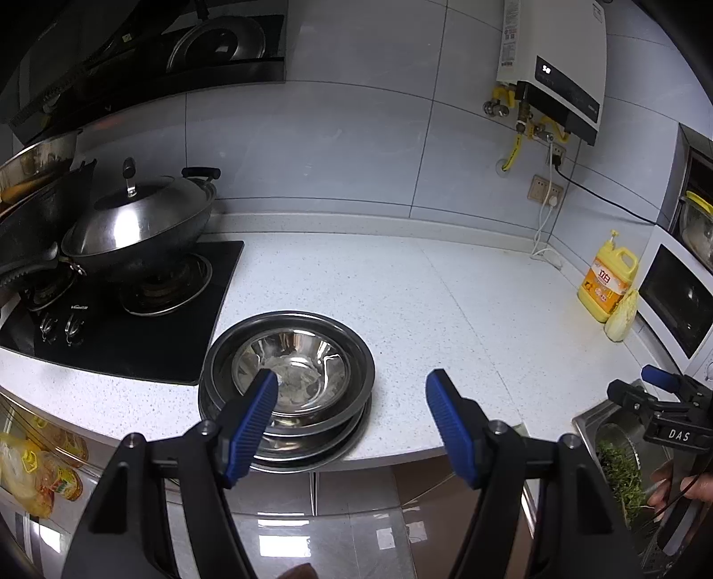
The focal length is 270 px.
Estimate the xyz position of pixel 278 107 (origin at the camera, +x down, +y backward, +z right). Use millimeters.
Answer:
(-424, -480, -166)

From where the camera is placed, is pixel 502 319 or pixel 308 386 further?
pixel 502 319

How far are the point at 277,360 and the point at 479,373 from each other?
0.953 ft

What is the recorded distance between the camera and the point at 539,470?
0.058 meters

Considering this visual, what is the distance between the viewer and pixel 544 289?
2.044ft

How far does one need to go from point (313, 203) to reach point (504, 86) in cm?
59.7

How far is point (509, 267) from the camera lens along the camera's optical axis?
2.242 feet

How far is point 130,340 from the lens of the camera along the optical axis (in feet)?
1.058

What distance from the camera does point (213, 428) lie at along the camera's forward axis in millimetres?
71

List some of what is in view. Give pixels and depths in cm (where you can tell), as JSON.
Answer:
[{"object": "wok", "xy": [138, 232], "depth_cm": 28.4}, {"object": "plates", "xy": [285, 441], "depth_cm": 21.8}, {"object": "soap jug", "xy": [608, 281]}, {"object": "stove", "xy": [112, 321]}, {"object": "bowl", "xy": [290, 370], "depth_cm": 31.4}, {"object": "tabletop", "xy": [446, 312], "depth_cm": 48.3}]

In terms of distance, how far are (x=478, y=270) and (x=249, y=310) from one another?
0.533 m

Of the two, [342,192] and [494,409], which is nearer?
[494,409]

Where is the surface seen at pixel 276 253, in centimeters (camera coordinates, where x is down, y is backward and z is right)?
(-10.0, -57.4, -16.9)

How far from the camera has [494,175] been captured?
64.5cm

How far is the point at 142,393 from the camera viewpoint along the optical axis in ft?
0.873

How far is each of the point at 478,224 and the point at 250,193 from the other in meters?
0.643

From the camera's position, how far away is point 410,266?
59.9cm

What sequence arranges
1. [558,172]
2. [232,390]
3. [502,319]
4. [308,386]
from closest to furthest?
[232,390], [308,386], [502,319], [558,172]
